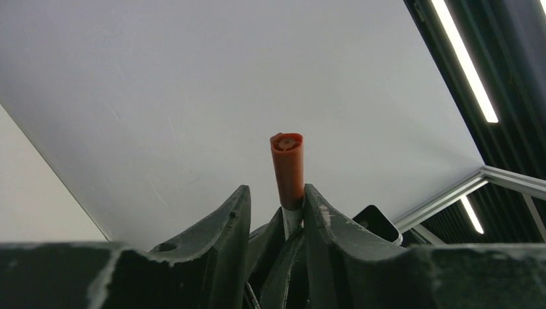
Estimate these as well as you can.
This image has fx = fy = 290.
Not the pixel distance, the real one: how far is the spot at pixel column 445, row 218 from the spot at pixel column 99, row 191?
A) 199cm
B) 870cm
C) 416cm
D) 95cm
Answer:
C
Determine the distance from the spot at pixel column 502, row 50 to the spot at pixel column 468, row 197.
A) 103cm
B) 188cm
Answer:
B
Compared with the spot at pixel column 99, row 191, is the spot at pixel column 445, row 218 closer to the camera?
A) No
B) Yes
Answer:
A
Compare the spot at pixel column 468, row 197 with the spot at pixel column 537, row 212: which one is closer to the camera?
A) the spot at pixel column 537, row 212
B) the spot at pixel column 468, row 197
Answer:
A
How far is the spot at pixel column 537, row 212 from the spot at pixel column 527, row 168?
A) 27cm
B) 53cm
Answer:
B
